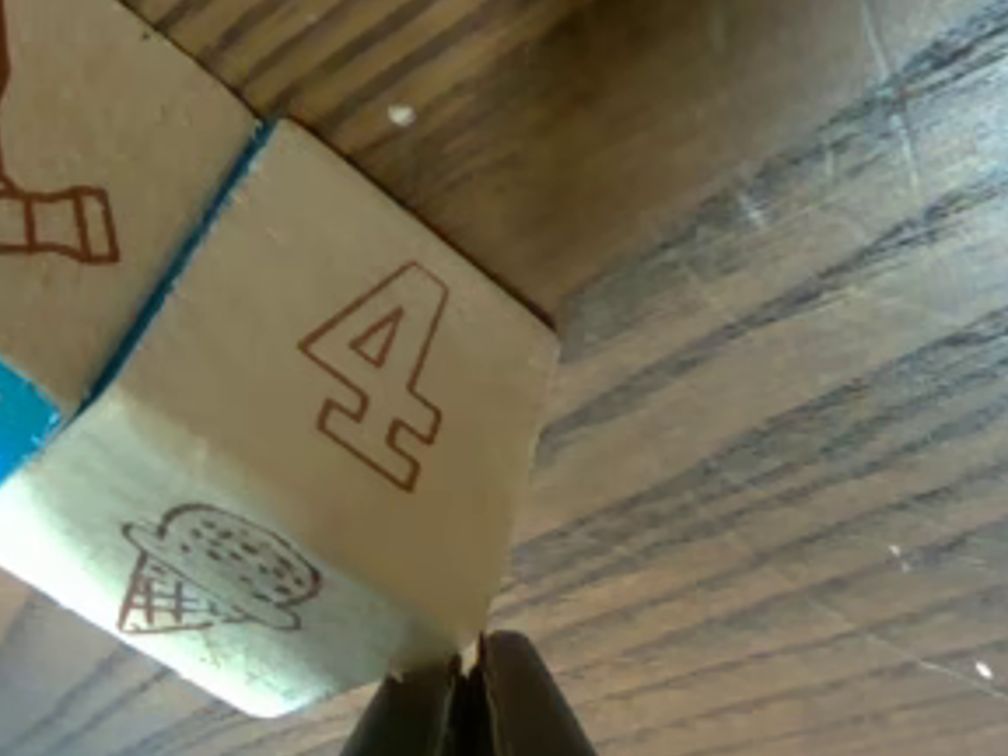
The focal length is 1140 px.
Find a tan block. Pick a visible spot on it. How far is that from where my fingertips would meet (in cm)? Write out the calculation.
Where the fingertips would meet: at (460, 692), depth ≈ 9.5 cm
Tan block: at (257, 512), depth ≈ 7.8 cm
Forward = object depth - fingertip depth = 7.8 - 9.5 = -1.7 cm
Right of the fingertips ≈ -1.4 cm
Down from the fingertips ≈ -1.9 cm
Distance = √(forward² + right² + down²) = √((-1.7)² + (-1.4)² + (-1.9)²) = 2.9 cm
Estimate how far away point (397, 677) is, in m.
0.08
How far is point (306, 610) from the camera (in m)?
0.08
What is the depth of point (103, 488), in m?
0.08
